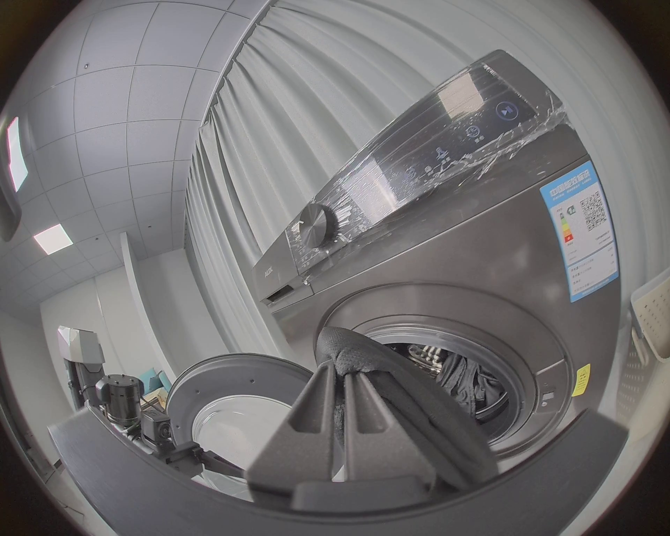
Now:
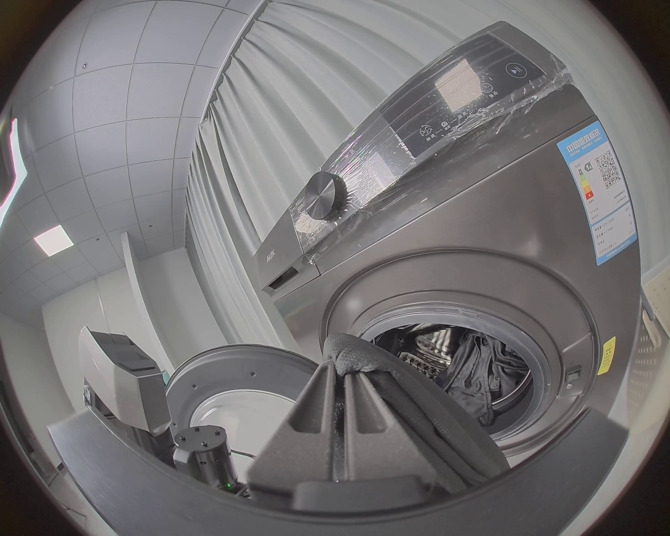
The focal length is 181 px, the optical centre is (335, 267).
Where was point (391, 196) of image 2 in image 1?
[376, 233]
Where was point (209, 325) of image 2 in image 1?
[207, 326]
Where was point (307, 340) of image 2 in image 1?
[303, 352]
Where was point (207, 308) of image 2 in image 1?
[205, 309]
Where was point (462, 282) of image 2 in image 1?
[440, 310]
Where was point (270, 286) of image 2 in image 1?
[268, 298]
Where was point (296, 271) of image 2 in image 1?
[292, 289]
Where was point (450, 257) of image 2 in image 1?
[429, 288]
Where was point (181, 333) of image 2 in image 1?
[178, 334]
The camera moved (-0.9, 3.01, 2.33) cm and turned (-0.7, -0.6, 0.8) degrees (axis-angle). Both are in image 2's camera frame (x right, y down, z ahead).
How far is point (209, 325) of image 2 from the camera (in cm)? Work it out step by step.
In image 1: (207, 326)
Lens distortion: too large to triangulate
Estimated depth ≈ 309.5 cm
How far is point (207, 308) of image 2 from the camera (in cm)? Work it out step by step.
In image 1: (205, 309)
Lens distortion: too large to triangulate
Estimated depth ≈ 320.3 cm
